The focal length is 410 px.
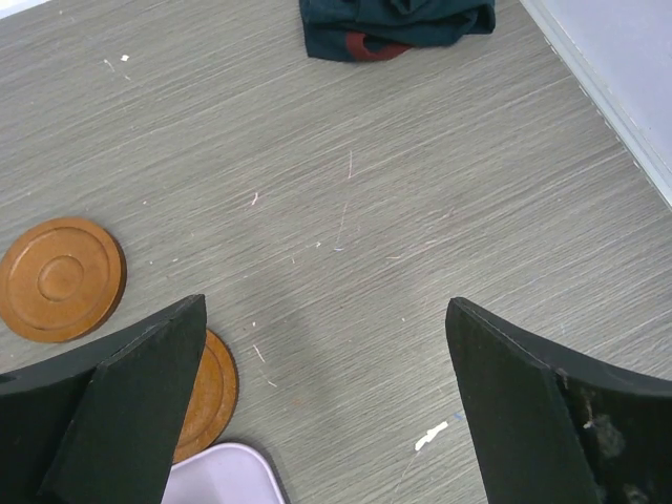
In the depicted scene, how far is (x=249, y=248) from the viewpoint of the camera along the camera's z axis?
0.361 m

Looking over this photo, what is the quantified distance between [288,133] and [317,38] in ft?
0.332

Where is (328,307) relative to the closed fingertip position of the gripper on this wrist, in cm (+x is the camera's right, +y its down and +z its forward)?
(0.0, 2.4, 19.7)

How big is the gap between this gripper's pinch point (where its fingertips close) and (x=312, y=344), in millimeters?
197

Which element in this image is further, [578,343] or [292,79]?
[292,79]

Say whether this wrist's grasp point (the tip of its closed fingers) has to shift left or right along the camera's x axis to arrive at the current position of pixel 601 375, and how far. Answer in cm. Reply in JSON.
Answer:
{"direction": "right", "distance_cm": 5.2}

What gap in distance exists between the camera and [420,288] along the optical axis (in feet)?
1.141

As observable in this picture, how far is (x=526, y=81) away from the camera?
0.395 m

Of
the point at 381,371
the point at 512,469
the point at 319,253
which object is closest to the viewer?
the point at 512,469

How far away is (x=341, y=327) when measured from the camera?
0.342 m

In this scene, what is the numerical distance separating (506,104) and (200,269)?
0.323 meters

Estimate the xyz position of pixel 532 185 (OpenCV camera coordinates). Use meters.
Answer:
(0.182, -0.064, 0.368)

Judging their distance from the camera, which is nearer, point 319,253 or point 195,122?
point 319,253

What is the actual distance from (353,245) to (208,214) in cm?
13.3

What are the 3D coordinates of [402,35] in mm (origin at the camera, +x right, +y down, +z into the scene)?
(68, -209, 386)

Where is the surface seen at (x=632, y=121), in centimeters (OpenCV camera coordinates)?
(28.4, -12.7, 38.3)

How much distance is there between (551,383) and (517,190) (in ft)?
1.070

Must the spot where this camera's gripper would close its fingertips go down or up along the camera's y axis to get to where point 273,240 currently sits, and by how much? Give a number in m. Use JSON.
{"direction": "up", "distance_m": 0.032}

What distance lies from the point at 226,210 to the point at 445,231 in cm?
19.5

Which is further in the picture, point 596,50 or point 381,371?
point 596,50

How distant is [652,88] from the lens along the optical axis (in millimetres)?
378

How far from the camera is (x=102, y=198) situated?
1.237ft

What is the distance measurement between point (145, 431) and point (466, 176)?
339 millimetres

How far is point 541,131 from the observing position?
0.381 m

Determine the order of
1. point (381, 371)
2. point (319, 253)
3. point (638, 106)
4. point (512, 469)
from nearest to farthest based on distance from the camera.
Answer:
point (512, 469), point (381, 371), point (319, 253), point (638, 106)

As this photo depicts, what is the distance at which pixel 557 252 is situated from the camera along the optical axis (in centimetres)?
35.2

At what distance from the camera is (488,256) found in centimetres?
35.3
